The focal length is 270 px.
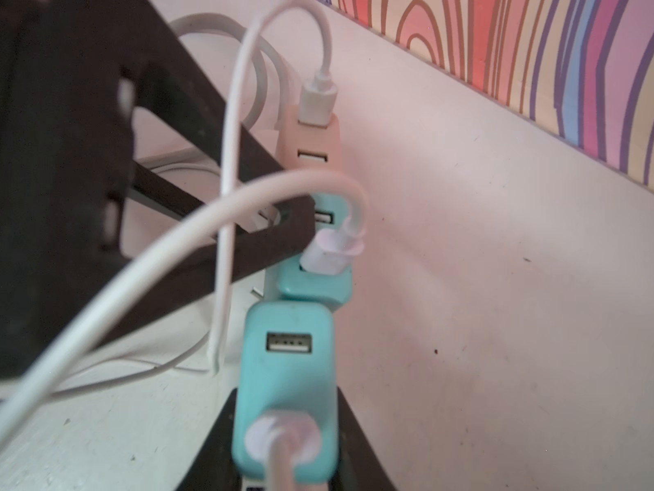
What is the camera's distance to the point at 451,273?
0.18 m

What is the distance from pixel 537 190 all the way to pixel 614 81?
118 millimetres

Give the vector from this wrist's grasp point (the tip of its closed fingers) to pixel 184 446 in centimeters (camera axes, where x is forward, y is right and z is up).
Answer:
(2.4, -5.2, -3.6)

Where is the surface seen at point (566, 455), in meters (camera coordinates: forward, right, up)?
(0.153, 0.116, -0.096)

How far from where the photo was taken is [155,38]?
0.181ft

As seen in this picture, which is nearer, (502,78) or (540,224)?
(540,224)

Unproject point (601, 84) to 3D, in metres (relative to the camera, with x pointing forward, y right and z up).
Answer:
(0.266, 0.226, 0.126)

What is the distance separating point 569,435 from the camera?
158 millimetres

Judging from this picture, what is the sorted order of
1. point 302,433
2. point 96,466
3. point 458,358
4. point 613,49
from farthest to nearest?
point 613,49 > point 458,358 > point 96,466 > point 302,433

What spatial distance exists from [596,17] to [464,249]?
20.8 centimetres

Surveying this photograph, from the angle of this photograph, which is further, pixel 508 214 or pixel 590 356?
pixel 508 214

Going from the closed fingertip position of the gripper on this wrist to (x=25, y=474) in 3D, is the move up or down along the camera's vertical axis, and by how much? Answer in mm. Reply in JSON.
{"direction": "down", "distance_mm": 42}

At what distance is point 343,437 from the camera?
0.07 m

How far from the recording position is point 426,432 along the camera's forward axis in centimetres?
14.3

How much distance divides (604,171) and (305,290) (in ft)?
0.95

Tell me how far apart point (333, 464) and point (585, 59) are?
344 millimetres

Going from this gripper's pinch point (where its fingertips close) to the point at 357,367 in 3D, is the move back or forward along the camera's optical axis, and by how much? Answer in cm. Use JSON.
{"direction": "forward", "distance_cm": 5.5}

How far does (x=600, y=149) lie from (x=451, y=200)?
0.18 m

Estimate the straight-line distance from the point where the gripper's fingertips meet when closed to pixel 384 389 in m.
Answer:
0.07

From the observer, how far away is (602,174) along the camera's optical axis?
0.829ft

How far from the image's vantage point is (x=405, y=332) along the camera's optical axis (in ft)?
0.53

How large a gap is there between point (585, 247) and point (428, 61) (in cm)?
20.9

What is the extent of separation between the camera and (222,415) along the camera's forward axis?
0.08 m

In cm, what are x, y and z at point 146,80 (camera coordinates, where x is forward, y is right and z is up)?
(5.7, -4.1, 3.5)

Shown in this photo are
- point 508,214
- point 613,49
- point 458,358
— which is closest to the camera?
point 458,358

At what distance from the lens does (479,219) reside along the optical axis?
20.9 centimetres

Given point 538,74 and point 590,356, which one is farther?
point 538,74
